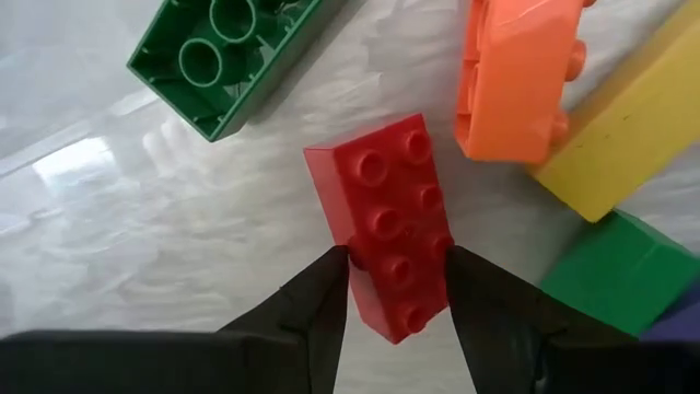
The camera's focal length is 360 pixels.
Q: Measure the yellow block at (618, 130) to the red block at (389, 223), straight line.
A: approximately 6.5 centimeters
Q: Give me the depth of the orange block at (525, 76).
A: approximately 8.2 centimeters
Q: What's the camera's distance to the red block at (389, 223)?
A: approximately 9.7 centimeters
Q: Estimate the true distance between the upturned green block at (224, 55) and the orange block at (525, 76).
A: approximately 7.7 centimeters
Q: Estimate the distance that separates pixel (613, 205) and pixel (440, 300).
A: approximately 5.6 centimeters
